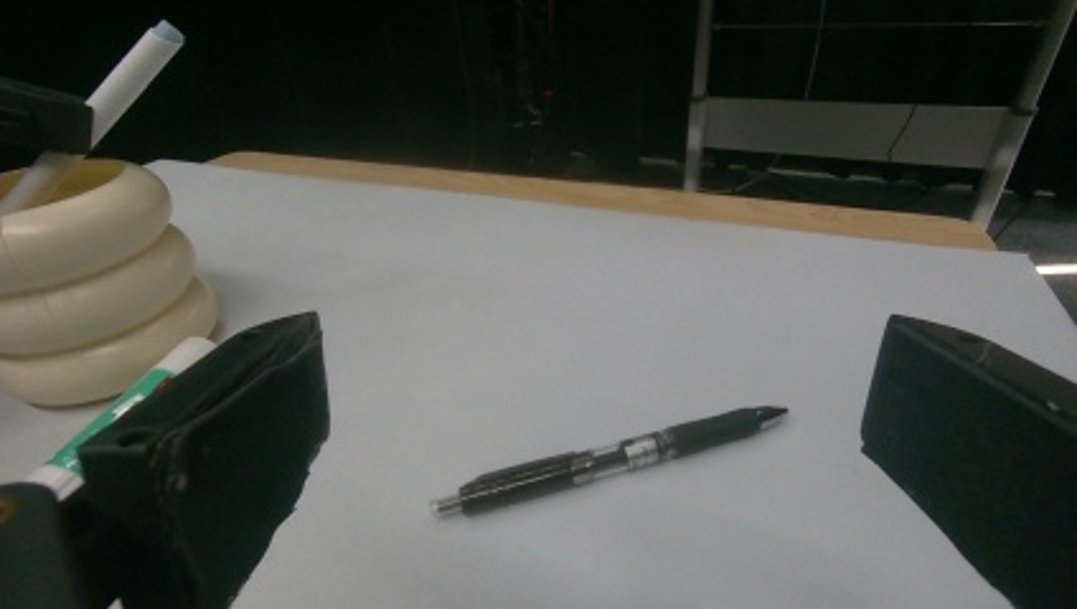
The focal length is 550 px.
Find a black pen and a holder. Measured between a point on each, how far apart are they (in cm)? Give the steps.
Black pen: at (610, 460), depth ≈ 21.5 cm
Holder: at (90, 288), depth ≈ 24.8 cm
Difference in the image plane ≈ 24.1 cm
Depth difference = 24.8 - 21.5 = 3.3 cm
Distance = sqrt(difference in the image plane^2 + depth difference^2) = sqrt(24.1^2 + 3.3^2) = 24.3 cm
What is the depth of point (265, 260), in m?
0.397
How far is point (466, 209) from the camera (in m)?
0.447
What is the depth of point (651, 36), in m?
1.689
